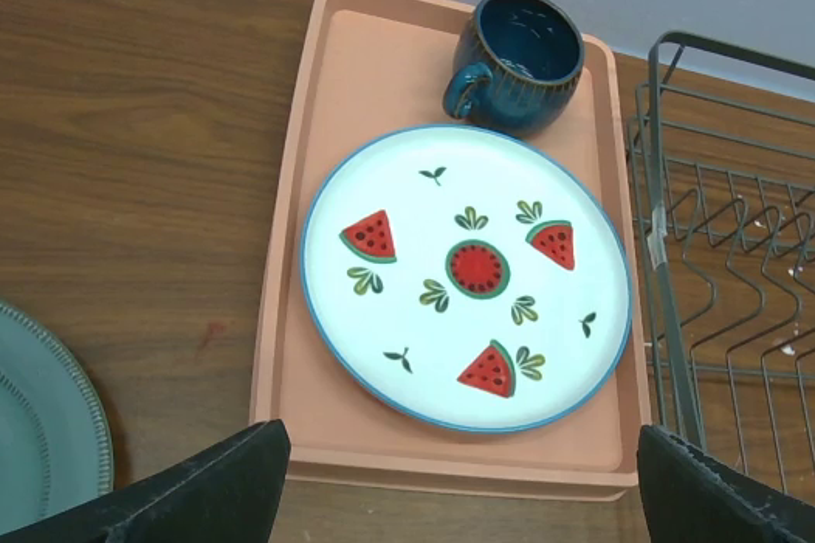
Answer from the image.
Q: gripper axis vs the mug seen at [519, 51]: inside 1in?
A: no
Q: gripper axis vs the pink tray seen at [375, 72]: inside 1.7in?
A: no
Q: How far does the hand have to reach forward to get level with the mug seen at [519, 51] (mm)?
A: 358
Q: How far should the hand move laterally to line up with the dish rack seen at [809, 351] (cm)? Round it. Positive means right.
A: 26
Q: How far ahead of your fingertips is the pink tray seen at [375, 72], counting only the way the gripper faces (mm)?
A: 337
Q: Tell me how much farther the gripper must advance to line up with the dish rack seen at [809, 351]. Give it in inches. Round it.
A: 9
